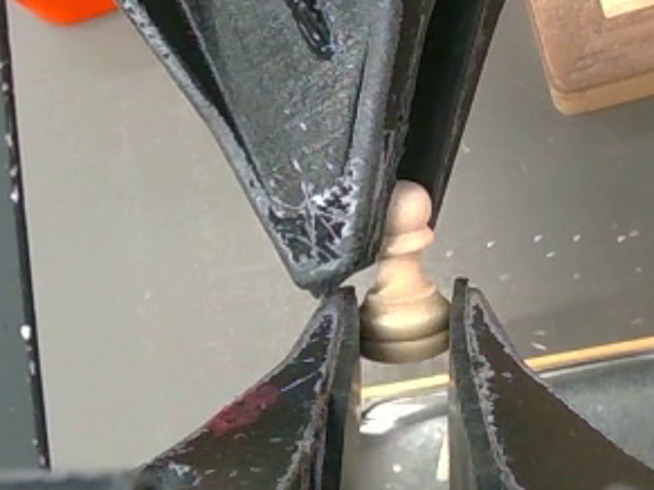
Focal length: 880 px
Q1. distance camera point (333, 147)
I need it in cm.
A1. 12.7 cm.

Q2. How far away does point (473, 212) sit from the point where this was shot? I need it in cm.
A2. 29.6 cm.

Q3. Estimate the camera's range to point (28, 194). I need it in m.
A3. 0.352 m.

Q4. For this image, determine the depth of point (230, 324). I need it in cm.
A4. 31.6 cm.

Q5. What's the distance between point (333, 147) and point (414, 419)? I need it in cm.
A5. 17.5 cm.

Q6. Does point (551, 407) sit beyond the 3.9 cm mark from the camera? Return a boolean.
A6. True

